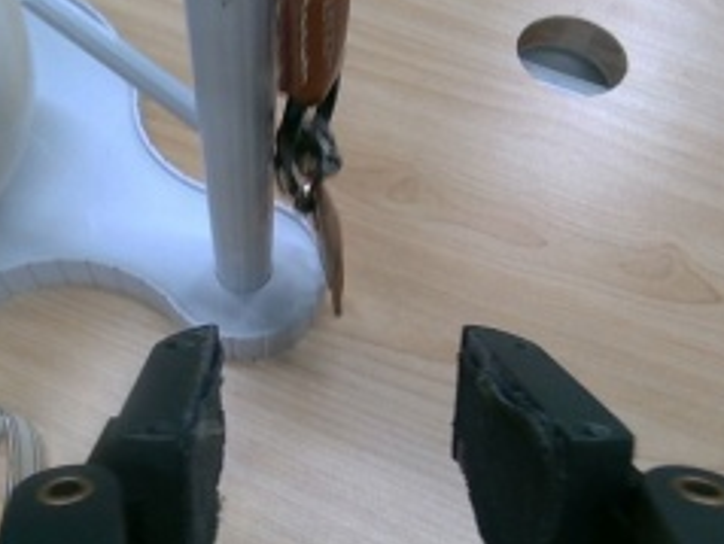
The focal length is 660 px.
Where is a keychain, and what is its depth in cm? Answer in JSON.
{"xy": [323, 44], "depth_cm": 13.4}
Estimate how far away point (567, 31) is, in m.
0.31
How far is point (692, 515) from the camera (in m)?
0.06
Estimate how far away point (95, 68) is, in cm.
26.7
